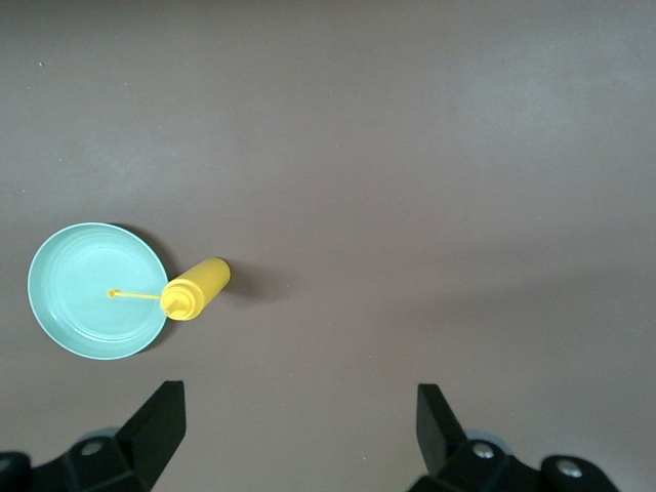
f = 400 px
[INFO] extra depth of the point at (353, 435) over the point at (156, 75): 81 mm
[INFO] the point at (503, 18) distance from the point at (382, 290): 398 mm
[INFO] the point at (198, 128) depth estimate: 539 mm
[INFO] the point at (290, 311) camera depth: 578 mm
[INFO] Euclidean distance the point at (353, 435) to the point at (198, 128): 505 mm
